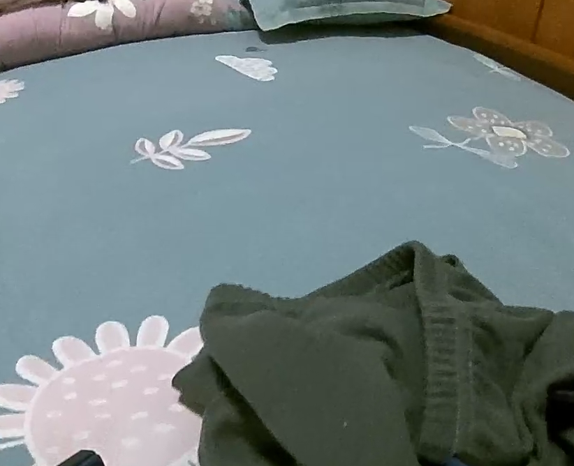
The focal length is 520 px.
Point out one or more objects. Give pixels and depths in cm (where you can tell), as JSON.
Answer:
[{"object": "dark green knitted garment", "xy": [371, 379]}, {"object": "blue flowered bedsheet", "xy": [71, 227], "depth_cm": 36.7}]

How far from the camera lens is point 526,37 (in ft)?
2.845

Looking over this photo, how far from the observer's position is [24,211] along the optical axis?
0.383 m

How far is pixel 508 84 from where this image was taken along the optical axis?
80.8cm

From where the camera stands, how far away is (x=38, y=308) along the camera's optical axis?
29.3cm

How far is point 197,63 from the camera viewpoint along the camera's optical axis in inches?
28.50

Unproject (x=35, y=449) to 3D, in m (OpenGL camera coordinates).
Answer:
(-0.121, -0.099, -0.211)

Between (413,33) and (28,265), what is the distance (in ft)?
3.056

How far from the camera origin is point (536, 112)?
0.707m

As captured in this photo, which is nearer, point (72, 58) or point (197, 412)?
point (197, 412)

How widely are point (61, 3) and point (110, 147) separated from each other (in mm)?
484

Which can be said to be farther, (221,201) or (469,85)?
(469,85)

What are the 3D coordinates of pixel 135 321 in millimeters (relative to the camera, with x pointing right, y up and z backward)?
(-88, -50, -291)

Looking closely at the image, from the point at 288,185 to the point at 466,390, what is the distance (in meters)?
0.285

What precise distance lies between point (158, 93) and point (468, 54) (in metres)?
0.629

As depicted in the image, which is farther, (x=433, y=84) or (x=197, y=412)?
(x=433, y=84)

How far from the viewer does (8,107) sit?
1.915 feet

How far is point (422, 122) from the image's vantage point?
0.598 metres
